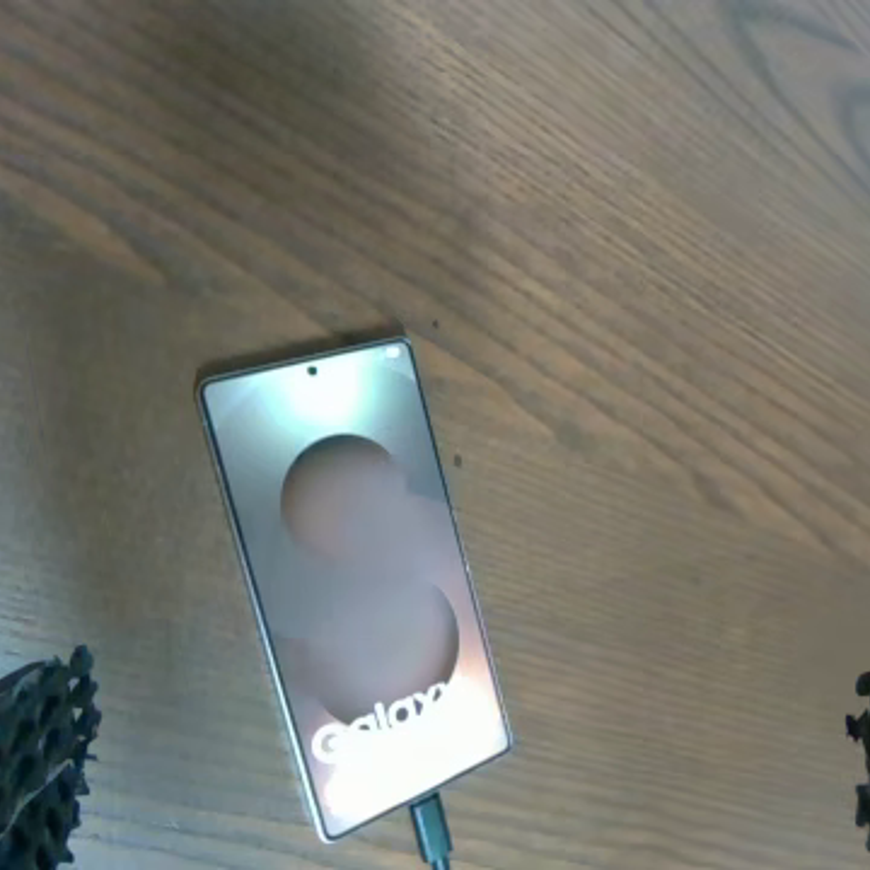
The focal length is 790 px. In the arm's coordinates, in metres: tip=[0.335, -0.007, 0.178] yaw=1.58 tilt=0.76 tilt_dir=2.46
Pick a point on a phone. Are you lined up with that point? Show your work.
Phone: at (312, 419)
Going straight down, the gripper lands at: (192, 588)
Error right in the image ≈ 0.035 m
Error up in the image ≈ 0.057 m
Image right, in the arm's axes = (cos(yaw), sin(yaw)) = (cos(1.58), sin(1.58)) = (-0.009, 1.000)
Image up, in the arm's axes = (-sin(yaw), cos(yaw)) = (-1.000, -0.009)
Move = error right × image right + error up × image up = 0.035 × (-0.009, 1.000) + 0.057 × (-1.000, -0.009) = (-0.057, 0.034) m
Goal = tip + move = (0.335, -0.007) + (-0.057, 0.034) = (0.278, 0.027) m
Distance to move = √((-0.057)² + 0.034²) = 0.066 m
Lined up (within 0.02 m)? 0.066 ≥ 0.02, so no
